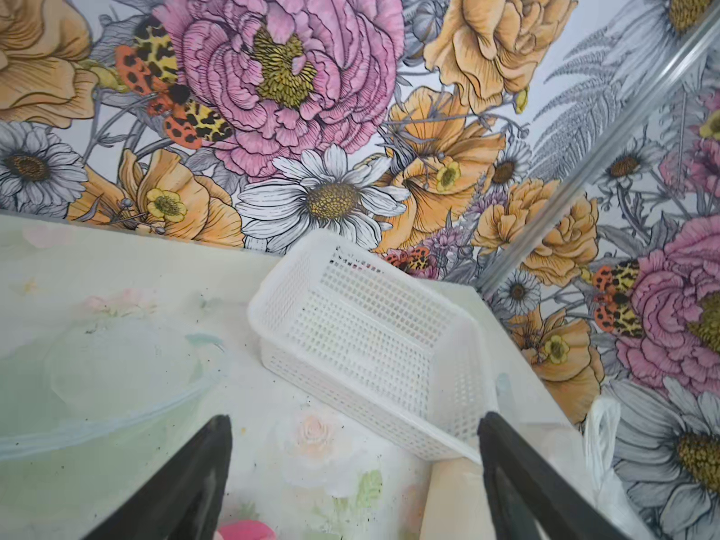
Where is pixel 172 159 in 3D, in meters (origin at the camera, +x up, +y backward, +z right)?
(0.161, -0.467, -0.294)

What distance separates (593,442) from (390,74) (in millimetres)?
559

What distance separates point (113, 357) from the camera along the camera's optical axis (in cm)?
35.6

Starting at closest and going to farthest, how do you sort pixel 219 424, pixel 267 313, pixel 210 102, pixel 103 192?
pixel 219 424, pixel 267 313, pixel 210 102, pixel 103 192

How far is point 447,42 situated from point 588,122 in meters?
0.411

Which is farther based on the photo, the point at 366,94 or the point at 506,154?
the point at 506,154

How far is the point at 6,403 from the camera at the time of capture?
0.289 metres

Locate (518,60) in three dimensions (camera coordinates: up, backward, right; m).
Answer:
(0.348, -0.530, 0.281)

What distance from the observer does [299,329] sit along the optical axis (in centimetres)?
49.9

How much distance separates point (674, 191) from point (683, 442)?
44.2cm

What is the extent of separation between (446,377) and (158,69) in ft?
1.952

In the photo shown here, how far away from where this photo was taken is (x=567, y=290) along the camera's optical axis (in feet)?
2.478

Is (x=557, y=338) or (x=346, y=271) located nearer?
(x=346, y=271)

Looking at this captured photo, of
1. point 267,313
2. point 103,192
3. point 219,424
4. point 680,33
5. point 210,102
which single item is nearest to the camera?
point 219,424

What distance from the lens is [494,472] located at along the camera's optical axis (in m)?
0.088

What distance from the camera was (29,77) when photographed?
1.185ft

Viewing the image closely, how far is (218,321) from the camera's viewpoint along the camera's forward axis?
17.68 inches

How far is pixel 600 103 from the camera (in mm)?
642

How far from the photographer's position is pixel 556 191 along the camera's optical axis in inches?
30.27

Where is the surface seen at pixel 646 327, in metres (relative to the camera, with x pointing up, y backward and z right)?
(-0.109, -0.624, 0.582)

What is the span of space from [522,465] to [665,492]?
809 mm

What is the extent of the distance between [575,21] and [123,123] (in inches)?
29.42

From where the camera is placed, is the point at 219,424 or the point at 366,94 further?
the point at 366,94
